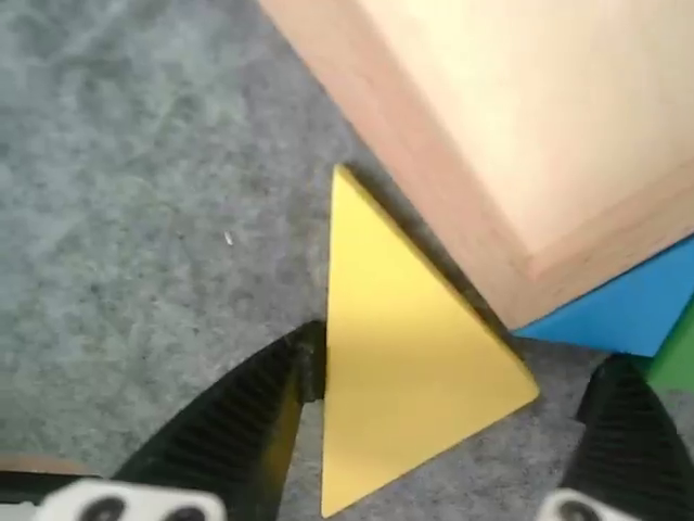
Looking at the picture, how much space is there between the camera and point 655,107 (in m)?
0.089

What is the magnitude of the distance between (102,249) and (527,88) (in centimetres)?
9.2

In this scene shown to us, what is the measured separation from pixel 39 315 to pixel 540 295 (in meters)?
0.113

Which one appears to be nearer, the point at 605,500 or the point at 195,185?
the point at 605,500

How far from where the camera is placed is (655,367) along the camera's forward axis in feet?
0.358

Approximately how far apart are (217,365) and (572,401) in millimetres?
88

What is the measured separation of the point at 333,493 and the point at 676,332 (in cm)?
9.3

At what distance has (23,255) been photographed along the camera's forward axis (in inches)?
4.22

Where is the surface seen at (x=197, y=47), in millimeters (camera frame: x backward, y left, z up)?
(-88, 29, 38)

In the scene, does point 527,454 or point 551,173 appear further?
point 527,454

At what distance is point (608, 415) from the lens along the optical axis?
3.67 inches

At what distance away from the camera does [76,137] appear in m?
0.095

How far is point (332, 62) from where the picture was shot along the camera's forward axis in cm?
8.4

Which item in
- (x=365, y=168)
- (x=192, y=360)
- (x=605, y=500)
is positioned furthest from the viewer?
(x=192, y=360)

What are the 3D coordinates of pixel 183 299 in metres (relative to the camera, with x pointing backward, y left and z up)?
(-0.111, 0.040, -0.009)

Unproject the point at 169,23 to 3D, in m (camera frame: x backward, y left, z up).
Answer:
(-0.086, 0.033, 0.042)

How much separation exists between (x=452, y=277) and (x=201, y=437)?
0.059 m

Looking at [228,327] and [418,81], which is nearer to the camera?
[418,81]

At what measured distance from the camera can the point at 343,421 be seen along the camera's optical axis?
0.120 metres

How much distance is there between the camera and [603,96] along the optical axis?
3.47 inches

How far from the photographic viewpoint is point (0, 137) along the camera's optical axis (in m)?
0.096

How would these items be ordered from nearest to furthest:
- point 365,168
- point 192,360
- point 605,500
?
point 605,500 → point 365,168 → point 192,360

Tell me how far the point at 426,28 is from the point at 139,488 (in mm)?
86
